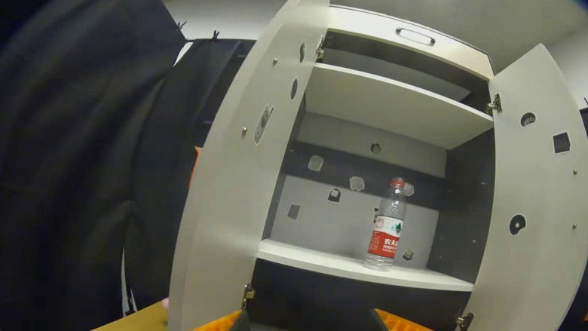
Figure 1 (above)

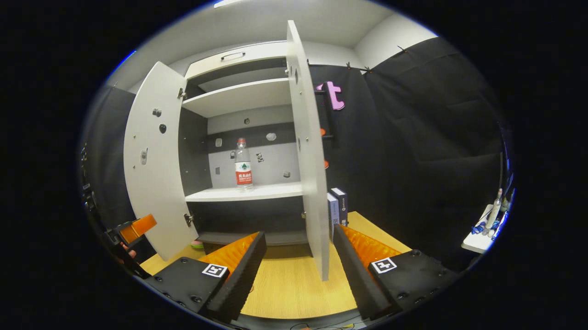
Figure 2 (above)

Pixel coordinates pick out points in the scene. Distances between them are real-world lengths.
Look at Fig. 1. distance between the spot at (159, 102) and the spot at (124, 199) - 18.9 in
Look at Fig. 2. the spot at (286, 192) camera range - 18.6 in
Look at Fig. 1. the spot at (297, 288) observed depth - 22.9 in
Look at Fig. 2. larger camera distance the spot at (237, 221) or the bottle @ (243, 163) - The spot at (237, 221)
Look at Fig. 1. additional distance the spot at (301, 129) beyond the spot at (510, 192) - 15.7 in
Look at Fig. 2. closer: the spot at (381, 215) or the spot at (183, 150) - The spot at (183, 150)
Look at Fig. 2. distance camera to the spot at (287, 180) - 31.6 in
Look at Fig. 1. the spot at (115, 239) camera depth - 26.1 in
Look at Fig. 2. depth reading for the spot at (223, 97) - 19.9 in
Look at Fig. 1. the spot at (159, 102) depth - 35.5 in
